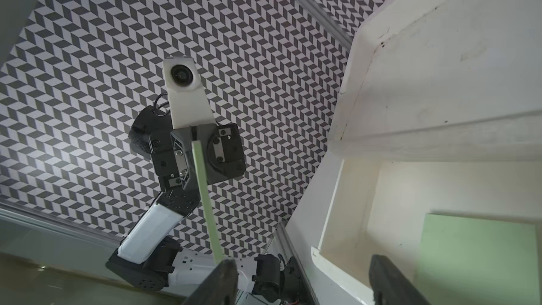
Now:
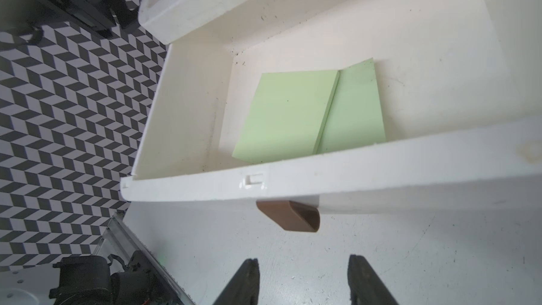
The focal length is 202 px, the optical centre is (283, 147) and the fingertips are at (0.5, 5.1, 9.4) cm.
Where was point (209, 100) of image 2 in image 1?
[364, 193]
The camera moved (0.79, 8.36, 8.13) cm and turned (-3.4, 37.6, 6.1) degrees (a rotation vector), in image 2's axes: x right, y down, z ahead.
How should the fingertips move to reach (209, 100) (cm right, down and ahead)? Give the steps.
Match in image 1: (364, 193)
Lens distortion: small, but non-square pixels can throw off triangulation
Estimated depth: about 19.5 cm
Right of the camera: about -7.2 cm
Down from the camera: about -4.3 cm
Offset = (right, down, depth) - fingertips = (-7.2, -4.3, 19.5) - (0.5, 5.1, 9.4) = (-7.7, -9.4, 10.1) cm
Would closing now pinch that exact spot? no
